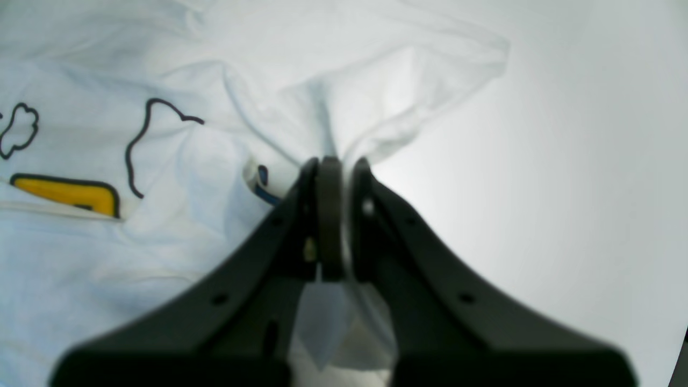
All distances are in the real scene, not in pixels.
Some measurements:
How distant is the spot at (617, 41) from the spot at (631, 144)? 2.8 inches
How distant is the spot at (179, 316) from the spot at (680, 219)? 12.0 inches
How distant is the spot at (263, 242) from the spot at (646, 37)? 11.4 inches
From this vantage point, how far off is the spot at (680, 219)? 7.9 inches
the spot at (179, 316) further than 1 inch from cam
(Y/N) Y
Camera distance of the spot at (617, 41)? 7.9 inches
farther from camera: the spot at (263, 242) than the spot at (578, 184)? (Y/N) N
